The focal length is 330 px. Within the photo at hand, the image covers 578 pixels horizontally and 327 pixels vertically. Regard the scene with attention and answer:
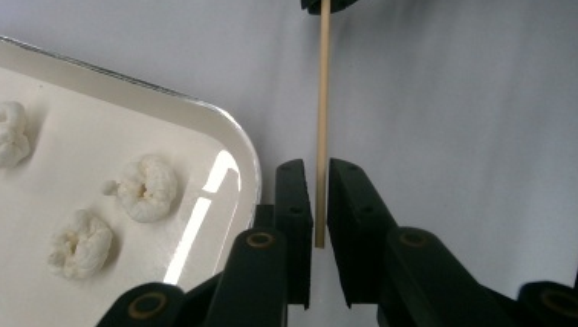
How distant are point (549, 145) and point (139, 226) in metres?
0.164

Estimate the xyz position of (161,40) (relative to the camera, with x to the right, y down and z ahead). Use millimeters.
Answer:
(-53, -51, 138)

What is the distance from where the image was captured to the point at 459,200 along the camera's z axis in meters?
0.131

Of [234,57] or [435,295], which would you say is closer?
[435,295]

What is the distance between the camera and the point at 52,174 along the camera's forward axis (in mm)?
127

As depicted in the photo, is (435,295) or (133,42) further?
(133,42)

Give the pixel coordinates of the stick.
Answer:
(323, 84)

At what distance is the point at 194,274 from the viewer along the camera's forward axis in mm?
124

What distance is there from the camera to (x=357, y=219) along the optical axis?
0.240 feet

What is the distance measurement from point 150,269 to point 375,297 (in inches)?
3.48

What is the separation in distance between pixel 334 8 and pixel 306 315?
108mm

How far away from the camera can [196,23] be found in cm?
13.9

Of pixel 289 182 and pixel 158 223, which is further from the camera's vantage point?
pixel 158 223

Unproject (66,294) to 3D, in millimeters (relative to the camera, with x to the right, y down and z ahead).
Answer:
(-84, 50, 122)

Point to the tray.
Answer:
(245, 164)

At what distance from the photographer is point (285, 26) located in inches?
5.47

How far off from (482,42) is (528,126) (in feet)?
0.128

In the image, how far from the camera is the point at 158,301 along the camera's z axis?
55 mm

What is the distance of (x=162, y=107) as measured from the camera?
0.408 feet
